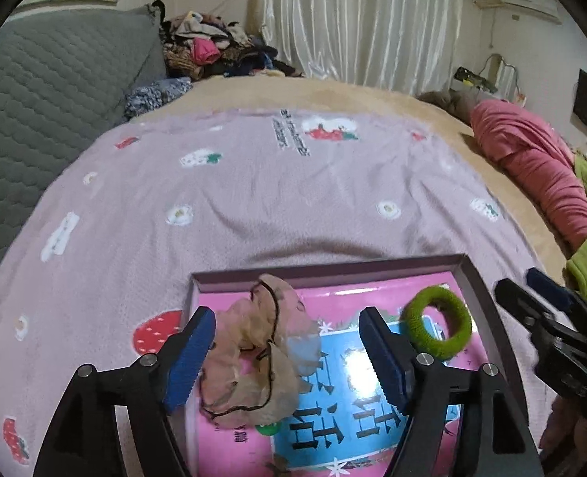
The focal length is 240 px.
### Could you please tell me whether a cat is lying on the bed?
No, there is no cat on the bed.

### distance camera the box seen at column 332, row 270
I'd say 223 millimeters.

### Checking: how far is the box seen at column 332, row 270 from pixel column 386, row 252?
About 78 millimeters, straight-line.

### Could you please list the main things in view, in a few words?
Bed, tray, crumpled wrapper-like item, ring-shaped object, curtain, fabrics

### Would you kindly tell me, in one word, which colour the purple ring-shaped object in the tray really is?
Green

